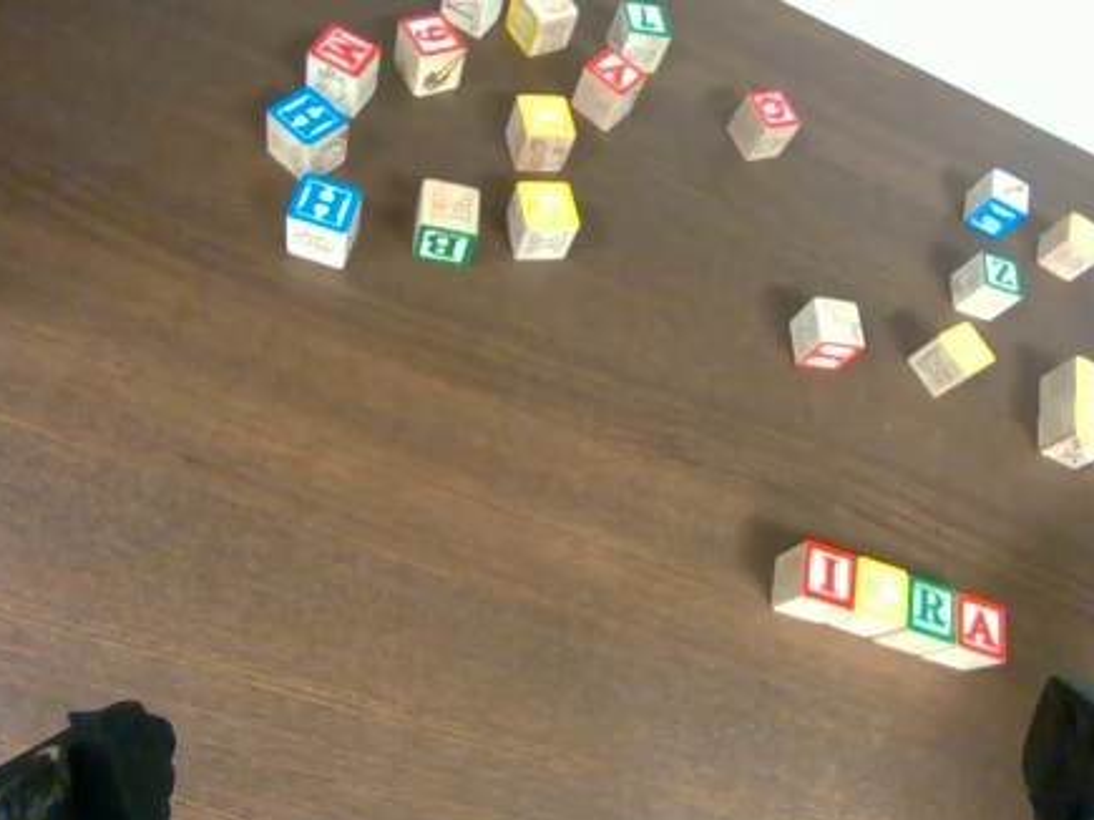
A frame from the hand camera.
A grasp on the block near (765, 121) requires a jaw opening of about 4.1 centimetres.
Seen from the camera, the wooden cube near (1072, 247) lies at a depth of 58.8 centimetres.
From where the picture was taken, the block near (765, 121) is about 53.2 centimetres away.
